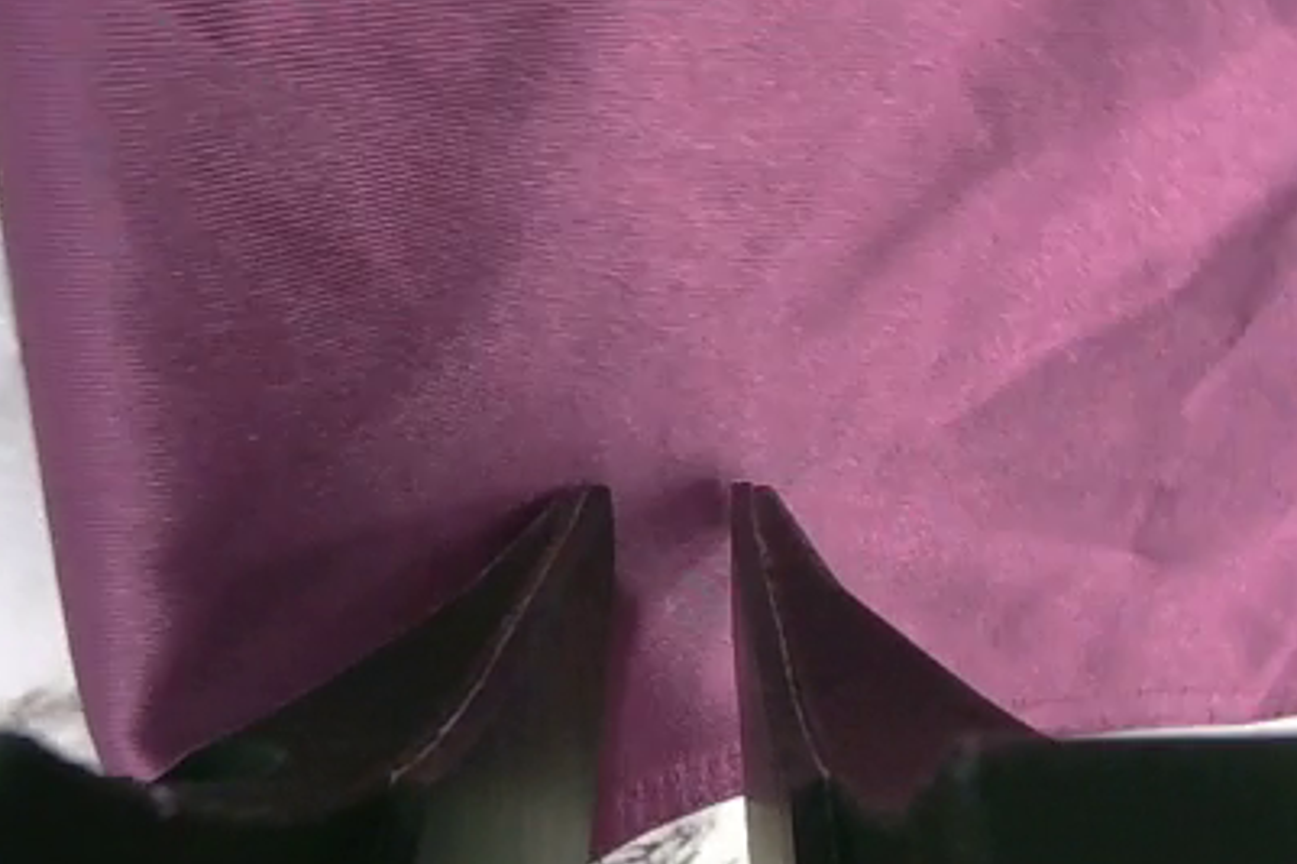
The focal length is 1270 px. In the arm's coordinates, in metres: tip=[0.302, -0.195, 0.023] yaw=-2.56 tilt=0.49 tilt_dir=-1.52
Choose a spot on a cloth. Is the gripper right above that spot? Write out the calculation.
Cloth: pixel (1036, 63)
Spot straight below the gripper: (645, 485)
Error right in the picture: about 0.047 m
Error up in the picture: about 0.048 m
Picture right, in the arm's axes = (cos(yaw), sin(yaw)) = (cos(-2.56), sin(-2.56)) = (-0.836, -0.549)
Picture up, in the arm's axes = (-sin(yaw), cos(yaw)) = (0.549, -0.836)
Move = error right * picture right + error up * picture up = 0.047 * (-0.836, -0.549) + 0.048 * (0.549, -0.836) = (-0.013, -0.066) m
Target = tip + move = (0.302, -0.195) + (-0.013, -0.066) = (0.289, -0.261) m
Distance to move = sqrt((-0.013)^2 + (-0.066)^2) = 0.067 m
Lined up (within 0.02 m)? 0.067 >= 0.02, so no
